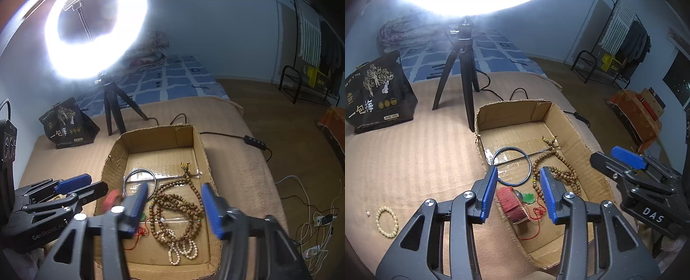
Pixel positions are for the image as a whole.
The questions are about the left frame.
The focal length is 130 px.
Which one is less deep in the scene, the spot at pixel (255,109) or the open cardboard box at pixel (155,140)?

the open cardboard box at pixel (155,140)

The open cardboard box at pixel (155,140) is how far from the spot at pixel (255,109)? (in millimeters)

roughly 1025 mm

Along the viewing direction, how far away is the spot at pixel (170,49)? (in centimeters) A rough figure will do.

roughly 113 cm

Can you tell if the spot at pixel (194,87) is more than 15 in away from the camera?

yes

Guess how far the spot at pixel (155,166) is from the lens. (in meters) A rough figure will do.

roughly 0.28 m

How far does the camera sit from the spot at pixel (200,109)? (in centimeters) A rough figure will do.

roughly 41 cm

